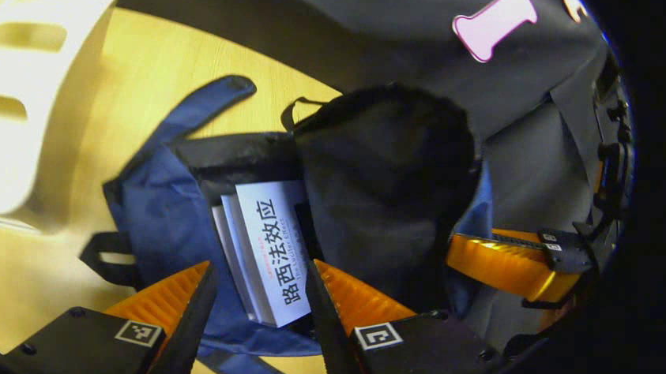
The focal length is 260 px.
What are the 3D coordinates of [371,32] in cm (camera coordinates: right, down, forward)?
(9.7, -33.0, 39.8)

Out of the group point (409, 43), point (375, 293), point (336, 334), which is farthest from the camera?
point (409, 43)

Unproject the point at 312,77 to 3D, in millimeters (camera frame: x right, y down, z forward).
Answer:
(-36, -278, 515)

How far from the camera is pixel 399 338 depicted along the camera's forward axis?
72mm

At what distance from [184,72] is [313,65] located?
278mm

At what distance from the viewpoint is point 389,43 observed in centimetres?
42.8

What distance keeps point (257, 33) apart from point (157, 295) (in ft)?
1.56

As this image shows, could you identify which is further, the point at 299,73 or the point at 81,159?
the point at 299,73

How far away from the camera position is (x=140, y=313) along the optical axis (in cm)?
6.9

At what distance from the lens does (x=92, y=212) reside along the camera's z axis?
163mm

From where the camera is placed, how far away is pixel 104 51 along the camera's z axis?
19.2cm

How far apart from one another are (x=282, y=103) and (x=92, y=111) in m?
0.32

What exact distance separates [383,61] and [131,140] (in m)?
0.51

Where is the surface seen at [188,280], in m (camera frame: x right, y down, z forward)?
(-0.074, 0.061, 0.111)

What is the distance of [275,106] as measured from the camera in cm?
40.2

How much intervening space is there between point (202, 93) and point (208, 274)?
0.28 m

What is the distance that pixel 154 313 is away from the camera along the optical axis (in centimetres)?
7.3

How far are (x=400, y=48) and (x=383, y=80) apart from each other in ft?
0.37

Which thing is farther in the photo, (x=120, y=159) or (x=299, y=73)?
(x=299, y=73)

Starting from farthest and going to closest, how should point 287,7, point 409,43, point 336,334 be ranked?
point 409,43, point 287,7, point 336,334

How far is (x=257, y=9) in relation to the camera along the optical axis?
1.020 ft

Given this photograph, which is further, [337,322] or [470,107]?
[470,107]

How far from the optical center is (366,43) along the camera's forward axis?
42.6 centimetres
